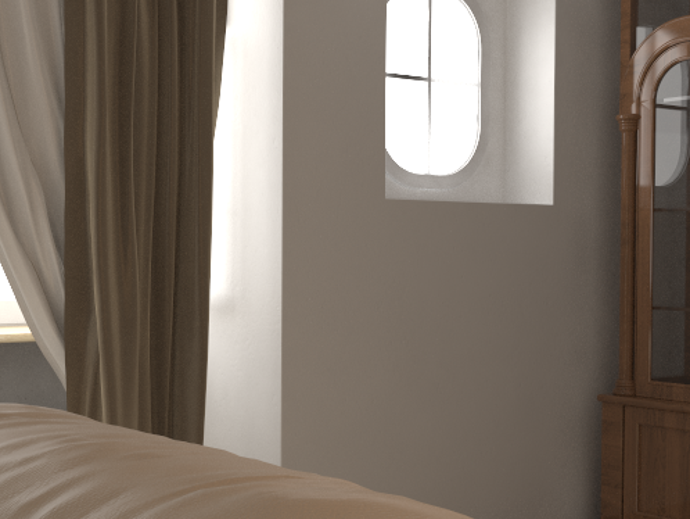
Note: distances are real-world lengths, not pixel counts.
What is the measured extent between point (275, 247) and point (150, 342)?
0.49 m

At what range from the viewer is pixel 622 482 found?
178 inches

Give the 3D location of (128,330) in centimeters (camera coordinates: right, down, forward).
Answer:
(-63, 21, 351)

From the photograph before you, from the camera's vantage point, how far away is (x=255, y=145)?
12.8 feet

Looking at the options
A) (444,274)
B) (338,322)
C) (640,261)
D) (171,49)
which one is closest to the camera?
(171,49)

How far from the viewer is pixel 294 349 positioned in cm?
382

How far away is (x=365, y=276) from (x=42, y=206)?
42.8 inches

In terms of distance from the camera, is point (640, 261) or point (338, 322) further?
point (640, 261)

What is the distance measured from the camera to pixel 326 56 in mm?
3890

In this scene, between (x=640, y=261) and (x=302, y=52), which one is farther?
(x=640, y=261)

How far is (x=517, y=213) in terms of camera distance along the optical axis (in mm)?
4427

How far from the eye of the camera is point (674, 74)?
441cm

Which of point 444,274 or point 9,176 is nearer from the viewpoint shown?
point 9,176

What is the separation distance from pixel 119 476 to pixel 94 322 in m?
2.58

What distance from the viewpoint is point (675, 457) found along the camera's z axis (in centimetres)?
435

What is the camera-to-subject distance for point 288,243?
150 inches

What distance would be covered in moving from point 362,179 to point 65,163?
0.99m

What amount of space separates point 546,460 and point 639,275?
2.47ft

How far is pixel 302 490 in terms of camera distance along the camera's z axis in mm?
892

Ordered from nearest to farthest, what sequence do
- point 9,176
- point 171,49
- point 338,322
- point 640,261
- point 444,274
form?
point 9,176 < point 171,49 < point 338,322 < point 444,274 < point 640,261

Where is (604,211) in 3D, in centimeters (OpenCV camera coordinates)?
(98, -18, 472)

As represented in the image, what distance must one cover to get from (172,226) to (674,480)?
200 centimetres

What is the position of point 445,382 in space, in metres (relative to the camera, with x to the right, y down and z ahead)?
(0.34, 0.42, 4.22)
